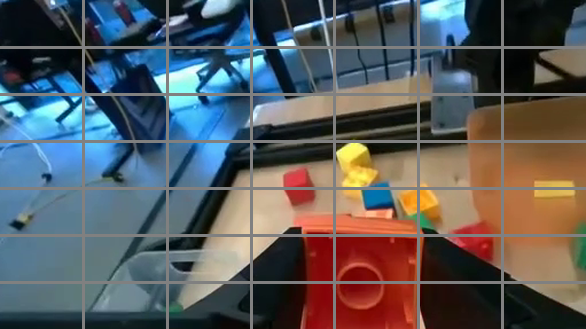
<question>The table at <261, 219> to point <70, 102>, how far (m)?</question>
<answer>About 4.3 m apart.</answer>
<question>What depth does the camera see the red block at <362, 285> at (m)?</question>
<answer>It's 0.1 m away.</answer>
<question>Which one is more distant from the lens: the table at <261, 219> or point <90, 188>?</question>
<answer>Point <90, 188> sits farther back.</answer>
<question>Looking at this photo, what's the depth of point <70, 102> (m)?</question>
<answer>Close to 4.0 m.</answer>
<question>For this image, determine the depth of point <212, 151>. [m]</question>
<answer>It's about 2.5 m away.</answer>
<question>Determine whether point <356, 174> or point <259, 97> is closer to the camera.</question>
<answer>I'd say point <356, 174>.</answer>
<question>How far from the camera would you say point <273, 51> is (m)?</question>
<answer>About 2.3 m from the camera.</answer>
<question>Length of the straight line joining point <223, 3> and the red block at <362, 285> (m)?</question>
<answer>Straight line: 1.8 m.</answer>
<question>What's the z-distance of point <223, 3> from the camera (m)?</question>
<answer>1.7 m, roughly.</answer>
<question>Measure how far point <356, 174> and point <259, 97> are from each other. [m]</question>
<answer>~2.5 m</answer>
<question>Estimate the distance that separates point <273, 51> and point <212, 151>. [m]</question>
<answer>Looks like 0.8 m.</answer>
